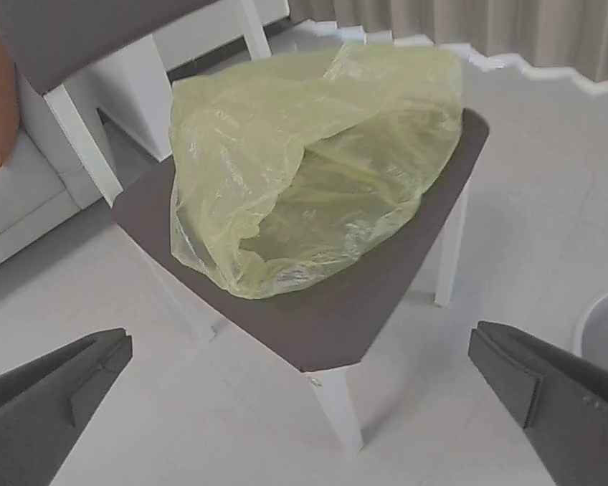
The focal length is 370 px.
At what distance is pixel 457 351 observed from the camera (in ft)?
2.496

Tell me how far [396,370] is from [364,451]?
17.3 cm

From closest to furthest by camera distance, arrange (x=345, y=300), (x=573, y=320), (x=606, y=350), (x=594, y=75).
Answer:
(x=345, y=300)
(x=606, y=350)
(x=573, y=320)
(x=594, y=75)

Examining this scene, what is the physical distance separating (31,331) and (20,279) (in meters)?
0.263

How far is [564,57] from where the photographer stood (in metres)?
1.106

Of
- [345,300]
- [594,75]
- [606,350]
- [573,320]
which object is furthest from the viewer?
[594,75]

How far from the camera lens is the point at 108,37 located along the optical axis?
0.407 m

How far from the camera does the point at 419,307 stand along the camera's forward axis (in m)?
0.853

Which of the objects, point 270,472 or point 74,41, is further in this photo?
point 270,472

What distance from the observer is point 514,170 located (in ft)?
3.460

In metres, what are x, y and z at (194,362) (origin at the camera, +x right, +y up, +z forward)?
(-0.241, -0.276, 0.827)

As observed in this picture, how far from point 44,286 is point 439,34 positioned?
5.882ft

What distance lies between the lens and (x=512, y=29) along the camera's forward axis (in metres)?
1.196

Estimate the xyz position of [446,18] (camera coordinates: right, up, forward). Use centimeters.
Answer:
(62.7, 92.6, 132.9)

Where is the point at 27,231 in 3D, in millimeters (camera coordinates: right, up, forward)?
(-773, -7, 901)

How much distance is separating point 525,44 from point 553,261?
886 millimetres

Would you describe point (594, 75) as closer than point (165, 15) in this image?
No

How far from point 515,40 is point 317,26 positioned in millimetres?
1117

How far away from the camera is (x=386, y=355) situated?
78.4 centimetres

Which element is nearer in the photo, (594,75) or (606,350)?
(606,350)

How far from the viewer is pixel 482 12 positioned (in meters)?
1.209

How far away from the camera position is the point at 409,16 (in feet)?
4.828

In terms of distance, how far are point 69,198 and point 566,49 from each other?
176.6 cm
